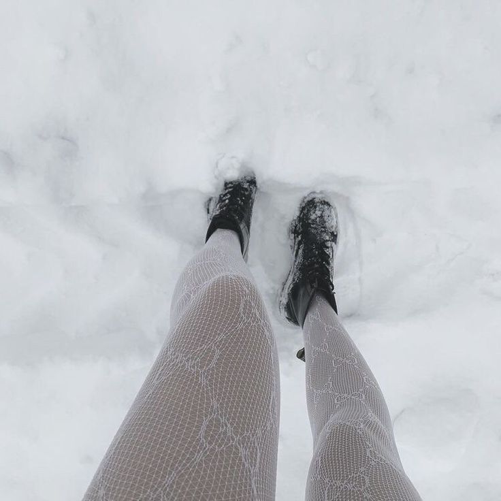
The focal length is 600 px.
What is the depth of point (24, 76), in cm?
99.6
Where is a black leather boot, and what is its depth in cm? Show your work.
Pixel: (311, 259)
Edges: (297, 357), (322, 193)
Apparent size = sqrt((322 - 297)^2 + (357 - 193)^2) = 166 px
Real size: about 28.6 cm
Depth = focal length * real size / apparent size = 600 * 28.6 / 166 = 103.4 cm
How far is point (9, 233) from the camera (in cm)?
101.9
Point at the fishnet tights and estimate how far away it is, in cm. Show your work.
Pixel: (239, 401)
Edges: (143, 385), (391, 431)
Apparent size = sqrt((391 - 143)^2 + (431 - 385)^2) = 252 px
Real size: about 27.8 cm
Depth = focal length * real size / apparent size = 600 * 27.8 / 252 = 66.2 cm
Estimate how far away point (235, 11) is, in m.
1.010
